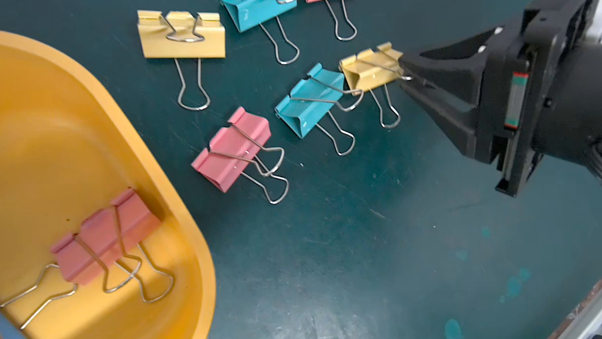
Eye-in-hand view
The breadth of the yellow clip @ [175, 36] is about 0.031 m.
